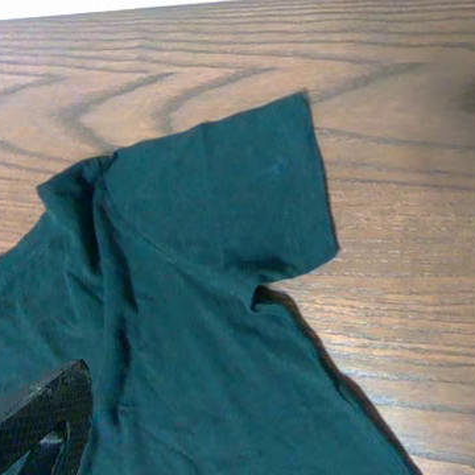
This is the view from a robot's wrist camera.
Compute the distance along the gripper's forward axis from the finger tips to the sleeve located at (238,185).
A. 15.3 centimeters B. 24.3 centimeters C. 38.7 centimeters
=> B
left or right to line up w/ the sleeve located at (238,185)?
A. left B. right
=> A
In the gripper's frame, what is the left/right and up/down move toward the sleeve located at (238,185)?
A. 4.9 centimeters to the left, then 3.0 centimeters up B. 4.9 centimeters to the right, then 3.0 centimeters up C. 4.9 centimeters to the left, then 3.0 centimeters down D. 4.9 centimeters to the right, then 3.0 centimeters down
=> C
